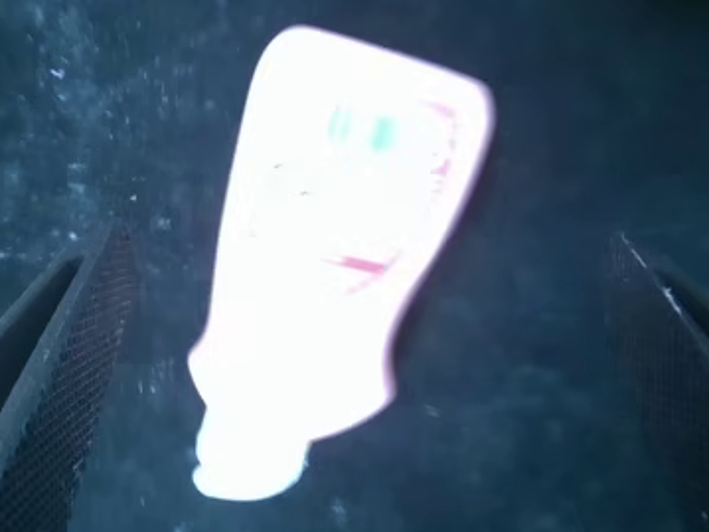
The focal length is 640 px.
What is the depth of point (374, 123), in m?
0.135
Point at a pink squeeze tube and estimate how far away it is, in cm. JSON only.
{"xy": [366, 125], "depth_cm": 13.5}
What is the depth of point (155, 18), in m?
0.157
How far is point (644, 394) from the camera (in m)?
0.110
